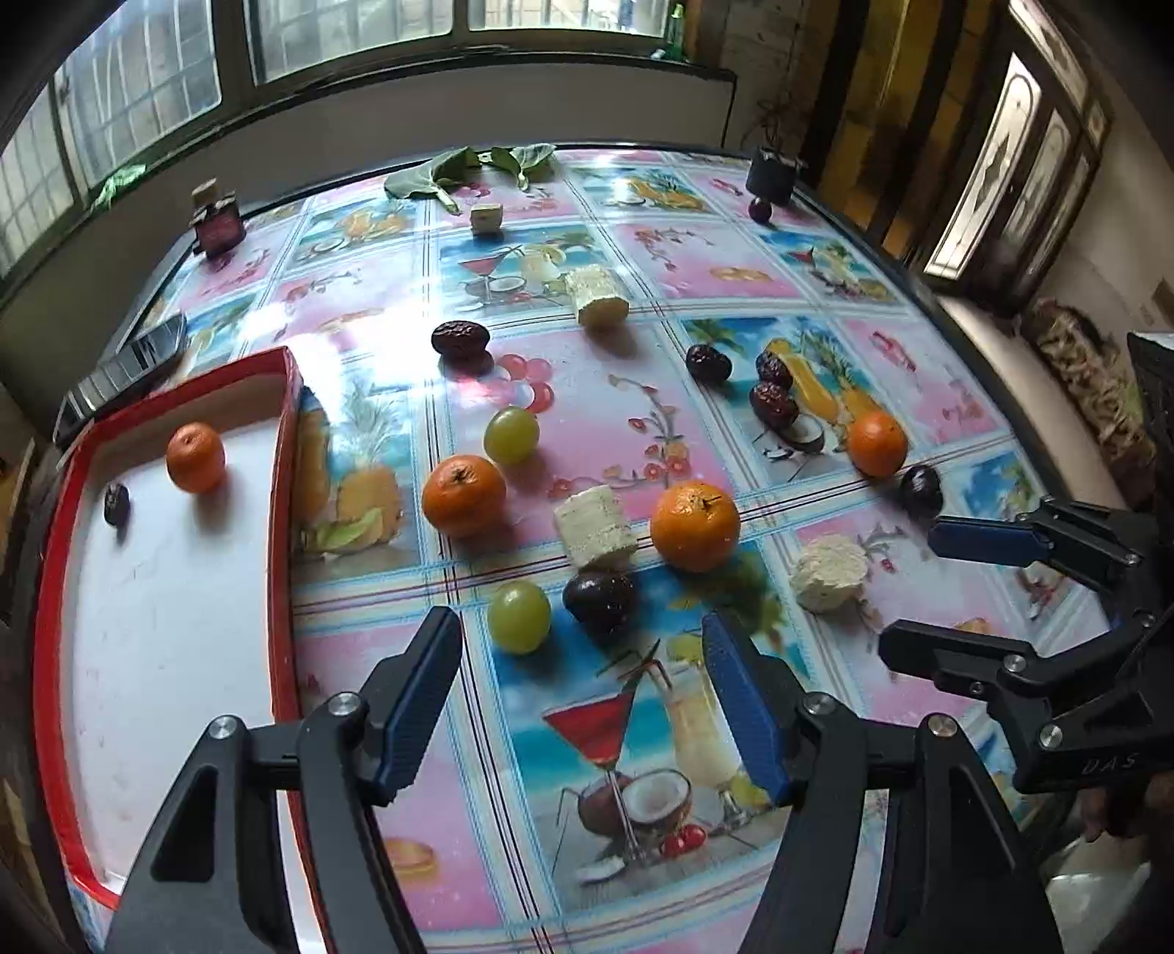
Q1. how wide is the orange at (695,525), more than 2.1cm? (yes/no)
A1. Yes

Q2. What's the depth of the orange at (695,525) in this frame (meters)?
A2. Somewhere near 0.162m.

